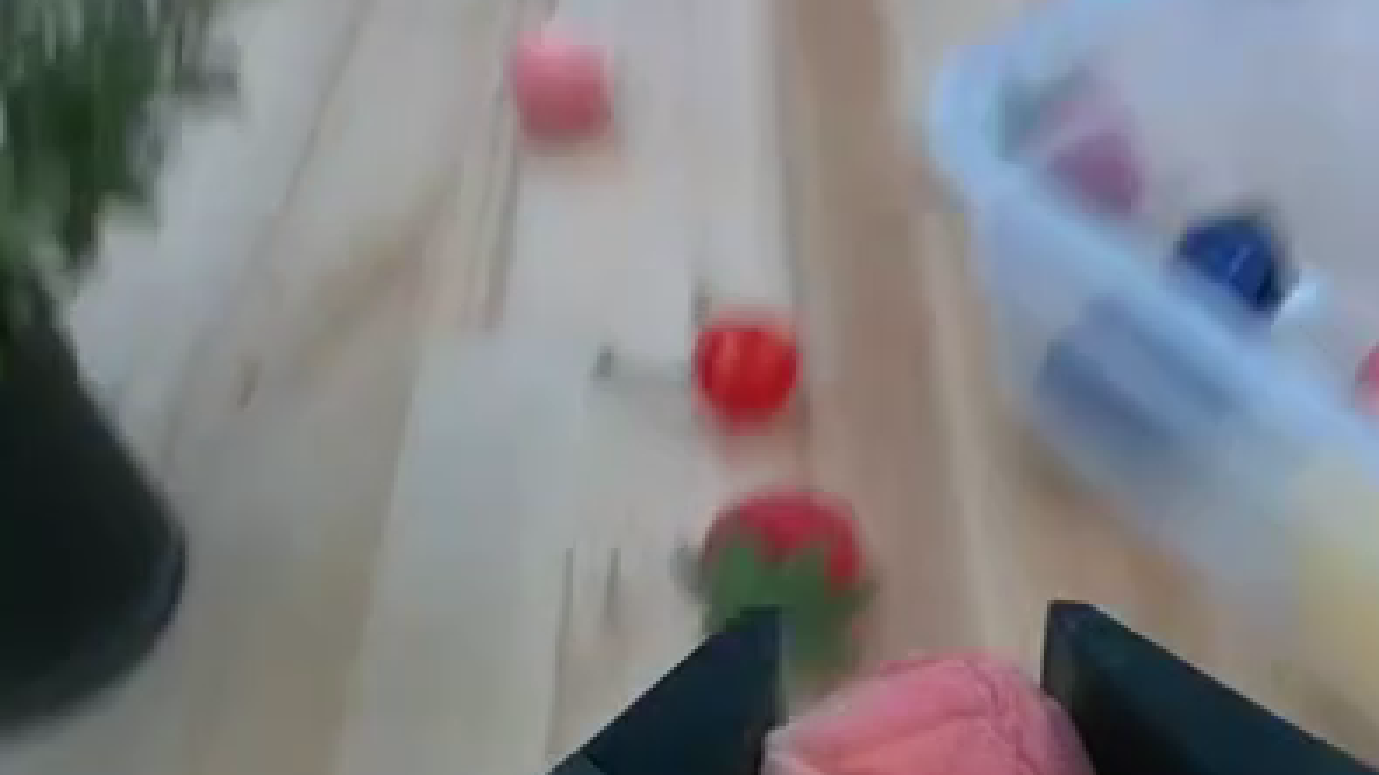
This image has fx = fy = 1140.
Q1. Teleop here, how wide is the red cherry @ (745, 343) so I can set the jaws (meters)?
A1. 0.024 m.

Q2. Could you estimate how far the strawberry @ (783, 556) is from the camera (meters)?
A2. 0.208 m.

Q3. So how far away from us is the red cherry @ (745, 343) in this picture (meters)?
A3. 0.256 m.

